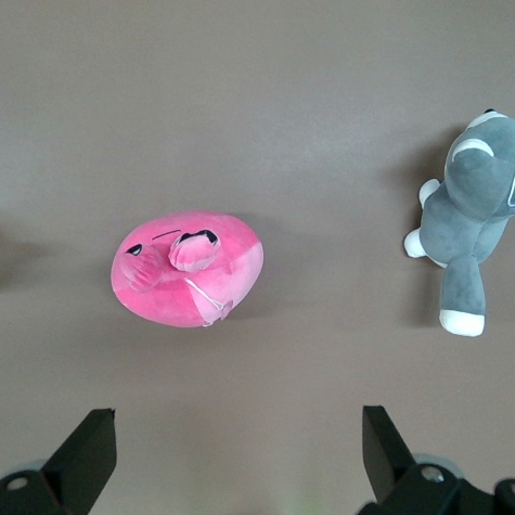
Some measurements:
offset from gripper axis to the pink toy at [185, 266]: Left by 6.8 cm, up by 2.6 cm
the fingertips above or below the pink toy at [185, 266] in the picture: Below
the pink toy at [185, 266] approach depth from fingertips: 26.1 cm
